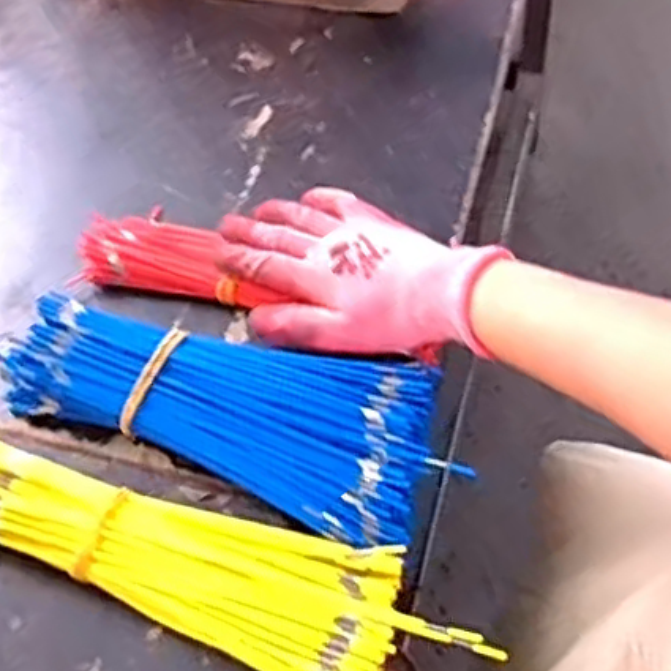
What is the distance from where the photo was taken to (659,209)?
1462 millimetres

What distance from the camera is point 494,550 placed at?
106.8 cm

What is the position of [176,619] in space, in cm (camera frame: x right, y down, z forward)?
(-7.6, 13.4, 46.3)

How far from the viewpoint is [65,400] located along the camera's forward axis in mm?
530

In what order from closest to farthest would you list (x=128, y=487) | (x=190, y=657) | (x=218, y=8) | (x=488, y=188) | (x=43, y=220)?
1. (x=190, y=657)
2. (x=128, y=487)
3. (x=43, y=220)
4. (x=218, y=8)
5. (x=488, y=188)

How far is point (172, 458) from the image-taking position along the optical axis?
1.716 feet

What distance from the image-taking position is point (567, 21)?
4.561 feet

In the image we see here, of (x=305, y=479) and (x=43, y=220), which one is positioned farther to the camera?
(x=43, y=220)

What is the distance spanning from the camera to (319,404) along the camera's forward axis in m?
0.506

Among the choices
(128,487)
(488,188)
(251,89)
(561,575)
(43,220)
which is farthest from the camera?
(488,188)

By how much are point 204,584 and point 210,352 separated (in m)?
0.126

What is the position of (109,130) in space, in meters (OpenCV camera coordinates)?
(-0.172, -0.156, 0.705)

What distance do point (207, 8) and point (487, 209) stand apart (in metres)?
0.529

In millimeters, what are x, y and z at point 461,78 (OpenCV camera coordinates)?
(97, -197, 705)

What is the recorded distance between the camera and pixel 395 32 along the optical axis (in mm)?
747

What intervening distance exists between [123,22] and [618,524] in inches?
22.11

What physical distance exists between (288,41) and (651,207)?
0.893 meters

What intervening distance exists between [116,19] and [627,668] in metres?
0.630

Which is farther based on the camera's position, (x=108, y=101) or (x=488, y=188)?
(x=488, y=188)

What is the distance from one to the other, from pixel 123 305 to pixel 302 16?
1.062ft

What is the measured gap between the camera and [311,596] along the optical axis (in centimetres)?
45.8

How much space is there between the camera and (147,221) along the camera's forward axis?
61.3 cm

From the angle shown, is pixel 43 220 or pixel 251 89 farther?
pixel 251 89
